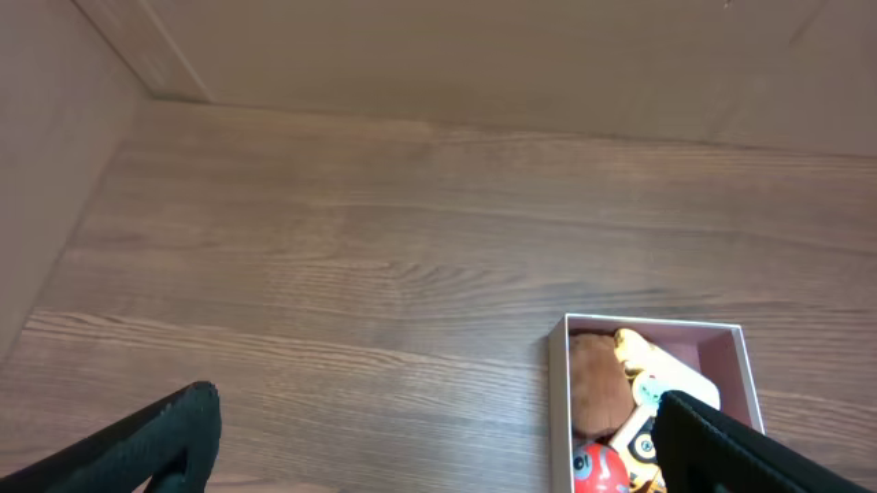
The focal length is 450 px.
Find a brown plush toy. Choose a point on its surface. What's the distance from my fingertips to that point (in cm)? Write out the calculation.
Where the fingertips would meet: pixel (438, 405), depth ≈ 9.5 cm
Brown plush toy: pixel (600, 396), depth ≈ 46.7 cm
Forward = object depth - fingertip depth = 46.7 - 9.5 = 37.2 cm
Right of the fingertips ≈ 16.7 cm
Down from the fingertips ≈ 12.2 cm
Straight-line distance = √(forward² + right² + down²) = √(37.2² + 16.7² + 12.2²) = 42.6 cm
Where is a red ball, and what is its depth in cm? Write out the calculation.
Pixel: (598, 466)
Edges: (573, 467), (625, 467)
Size in the image = 625 - 573 = 52 px
Real size ≈ 5.1 cm
Depth = focal length × real size / size in the image = 450 × 5.1 / 52 = 44.1 cm
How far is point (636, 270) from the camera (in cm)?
61.3
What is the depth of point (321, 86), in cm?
68.2
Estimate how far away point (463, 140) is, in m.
0.71
